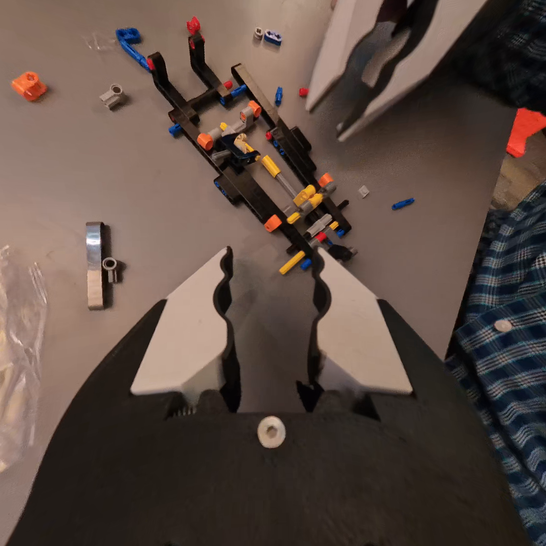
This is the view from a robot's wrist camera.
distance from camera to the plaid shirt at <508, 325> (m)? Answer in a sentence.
Along the camera's viewing axis, the plaid shirt at <508, 325> is 0.187 m out.

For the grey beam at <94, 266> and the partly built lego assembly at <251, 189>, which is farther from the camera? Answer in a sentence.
Measured from the camera, the farther of the grey beam at <94, 266> and the partly built lego assembly at <251, 189> is the partly built lego assembly.

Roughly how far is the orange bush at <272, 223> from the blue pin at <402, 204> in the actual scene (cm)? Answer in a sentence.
Between the orange bush at <272, 223> and the blue pin at <402, 204>, the distance is 13.2 cm.

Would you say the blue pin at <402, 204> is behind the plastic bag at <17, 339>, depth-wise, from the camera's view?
yes

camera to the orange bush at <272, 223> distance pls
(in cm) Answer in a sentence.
The camera is separated from the orange bush at <272, 223> by 16.4 cm.

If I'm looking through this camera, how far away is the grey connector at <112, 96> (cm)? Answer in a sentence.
From the lens, the grey connector at <112, 96> is about 15.3 cm away.

